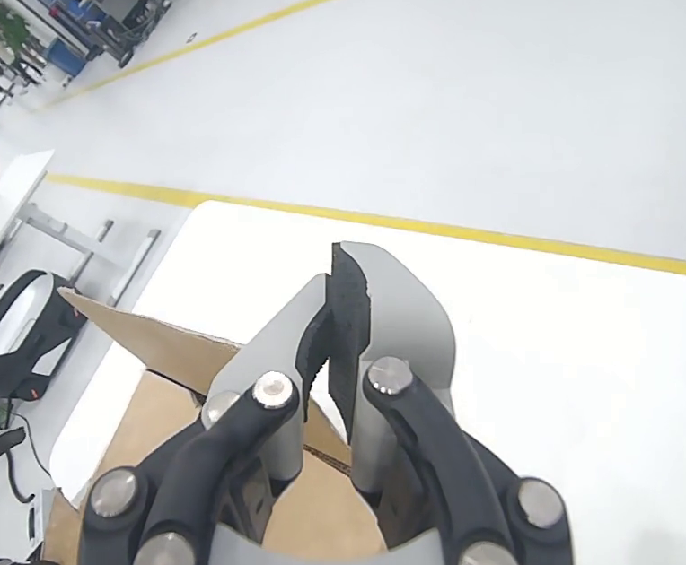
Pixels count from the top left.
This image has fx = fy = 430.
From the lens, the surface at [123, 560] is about 0.06 m away.
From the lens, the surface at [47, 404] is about 2.11 m away.
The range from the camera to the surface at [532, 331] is 0.39 m.
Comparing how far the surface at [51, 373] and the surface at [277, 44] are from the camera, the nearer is the surface at [51, 373].
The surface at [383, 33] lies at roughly 1.94 m from the camera.
